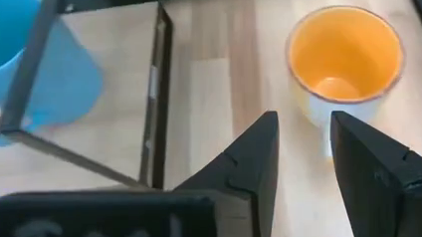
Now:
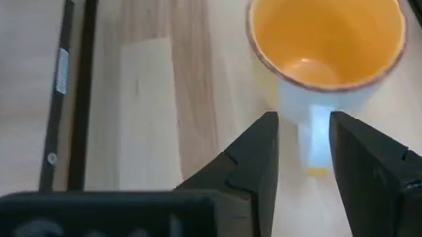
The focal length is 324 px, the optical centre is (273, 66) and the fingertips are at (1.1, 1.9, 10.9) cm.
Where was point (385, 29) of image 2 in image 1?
[390, 59]
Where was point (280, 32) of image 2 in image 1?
[312, 59]
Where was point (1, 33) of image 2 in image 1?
[112, 53]
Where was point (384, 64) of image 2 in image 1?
[384, 85]
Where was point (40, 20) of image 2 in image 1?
[138, 44]
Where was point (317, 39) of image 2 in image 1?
[342, 64]
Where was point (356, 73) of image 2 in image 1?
[369, 89]
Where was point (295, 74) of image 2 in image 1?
[321, 90]
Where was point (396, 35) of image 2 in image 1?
[394, 64]
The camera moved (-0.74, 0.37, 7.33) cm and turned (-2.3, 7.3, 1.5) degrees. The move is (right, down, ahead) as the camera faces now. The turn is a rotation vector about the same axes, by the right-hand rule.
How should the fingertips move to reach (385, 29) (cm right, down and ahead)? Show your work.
Match in image 1: (390, 59)
Lens distortion: small
With the camera's turn undone = (390, 59) rotated by (2.3, -7.3, -1.5) degrees = (345, 44)
Disparity in x = 345 - 385 = -40 px
Pixels from centre = 345 - 273 = 72 px
Depth = (focal length * move right - pixels from centre * move ahead) / disparity = (324 * (-0.74) - 72 * 7.33) / (-40) = (-239.76 - 527.76) / (-40) = -767.52 / (-40) = 19.2 cm
Right of the camera = (x - centre x) * depth / focal length = (385 - 273) * 19.2 / 324 = 6.6 cm
Down from the camera = (y - centre y) * depth / focal length = (29 - 66) * 19.2 / 324 = -2.2 cm
From the fingertips = (right, down, depth) - fingertips = (6.6, -2.2, 19.2) - (1.1, 1.9, 10.9) = (5.5, -4.1, 8.3) cm
Between the fingers? no
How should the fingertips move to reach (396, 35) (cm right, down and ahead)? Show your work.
Match in image 1: (394, 64)
Lens distortion: small
With the camera's turn undone = (394, 64) rotated by (2.3, -7.3, -1.5) degrees = (349, 49)
Disparity in x = 349 - 396 = -47 px
Pixels from centre = 349 - 273 = 76 px
Depth = (focal length * move right - pixels from centre * move ahead) / disparity = (324 * (-0.74) - 76 * 7.33) / (-47) = (-239.76 - 557.08) / (-47) = -796.84 / (-47) = 17.0 cm
Right of the camera = (x - centre x) * depth / focal length = (396 - 273) * 17.0 / 324 = 6.5 cm
Down from the camera = (y - centre y) * depth / focal length = (35 - 66) * 17.0 / 324 = -1.6 cm
From the fingertips = (right, down, depth) - fingertips = (6.5, -1.6, 17.0) - (1.1, 1.9, 10.9) = (5.4, -3.5, 6.1) cm
Between the fingers? no
